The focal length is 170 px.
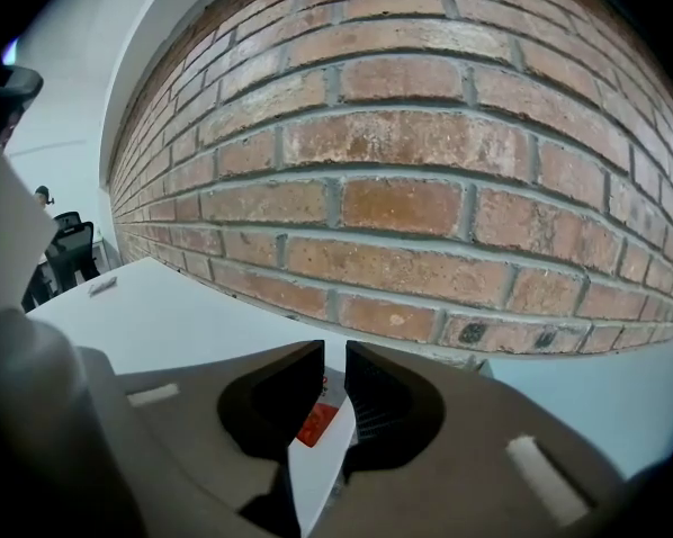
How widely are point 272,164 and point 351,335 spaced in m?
0.21

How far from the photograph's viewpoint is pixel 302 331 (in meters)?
0.21

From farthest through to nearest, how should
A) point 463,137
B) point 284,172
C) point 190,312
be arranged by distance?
point 190,312 > point 284,172 > point 463,137

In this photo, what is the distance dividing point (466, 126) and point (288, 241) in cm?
19.8

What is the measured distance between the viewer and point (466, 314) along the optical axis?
0.14m

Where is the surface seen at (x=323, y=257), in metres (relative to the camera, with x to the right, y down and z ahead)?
(-0.013, -0.012, 0.173)

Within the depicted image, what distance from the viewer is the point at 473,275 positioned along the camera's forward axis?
126mm

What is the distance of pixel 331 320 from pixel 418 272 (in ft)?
0.37

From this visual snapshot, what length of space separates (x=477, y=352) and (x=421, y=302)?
0.10 metres

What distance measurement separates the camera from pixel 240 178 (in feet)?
0.58

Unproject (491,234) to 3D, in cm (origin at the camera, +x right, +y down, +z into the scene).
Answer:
(12.8, -2.7, 10.9)

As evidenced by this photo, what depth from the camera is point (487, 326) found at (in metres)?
0.14

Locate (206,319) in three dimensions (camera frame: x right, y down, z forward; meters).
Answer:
(-0.196, 0.078, 0.216)

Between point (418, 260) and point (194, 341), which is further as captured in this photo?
point (194, 341)

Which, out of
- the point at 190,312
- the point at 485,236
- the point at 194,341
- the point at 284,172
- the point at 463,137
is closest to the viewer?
the point at 463,137

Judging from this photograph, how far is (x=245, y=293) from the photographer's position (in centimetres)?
24.6

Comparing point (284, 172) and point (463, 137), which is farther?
point (284, 172)

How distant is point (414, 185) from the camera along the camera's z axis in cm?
12.0

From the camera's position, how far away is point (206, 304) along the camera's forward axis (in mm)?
240

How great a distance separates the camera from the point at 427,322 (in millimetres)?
157

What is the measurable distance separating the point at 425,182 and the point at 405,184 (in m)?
0.02

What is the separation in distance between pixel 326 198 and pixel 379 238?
0.199ft

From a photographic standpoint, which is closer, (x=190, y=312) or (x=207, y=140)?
(x=207, y=140)
